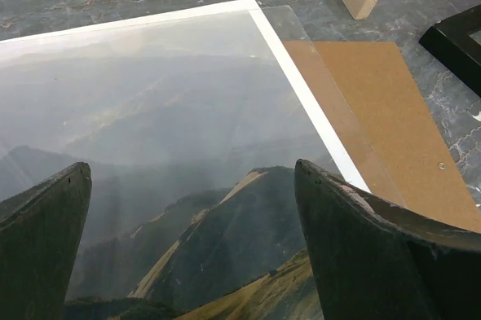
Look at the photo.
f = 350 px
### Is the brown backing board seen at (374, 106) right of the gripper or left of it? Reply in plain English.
Easy: right.

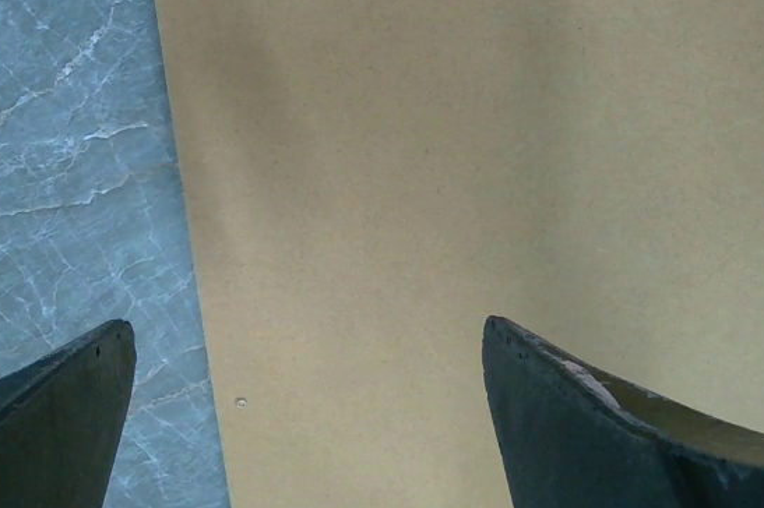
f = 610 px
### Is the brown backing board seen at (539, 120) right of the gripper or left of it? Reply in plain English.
Easy: right.

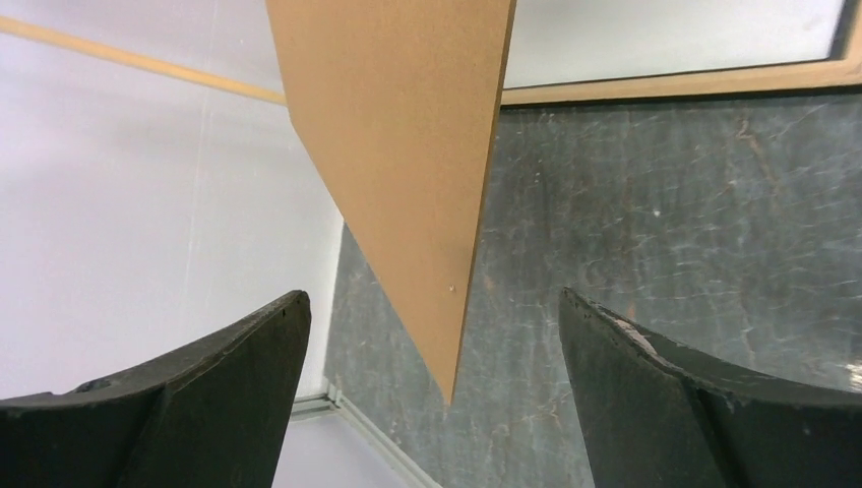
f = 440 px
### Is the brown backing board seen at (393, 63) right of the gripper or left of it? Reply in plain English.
Easy: left.

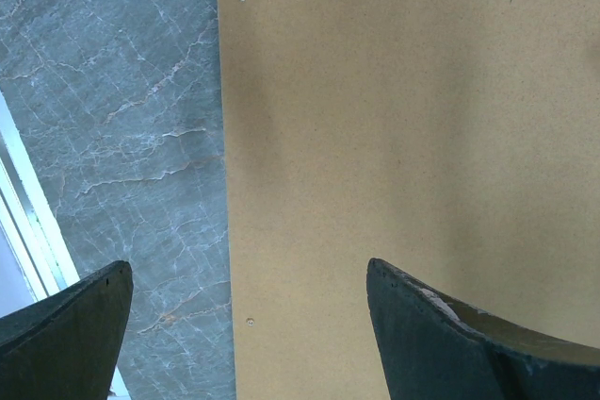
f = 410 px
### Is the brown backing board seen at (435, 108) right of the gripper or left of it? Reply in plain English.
Easy: right.

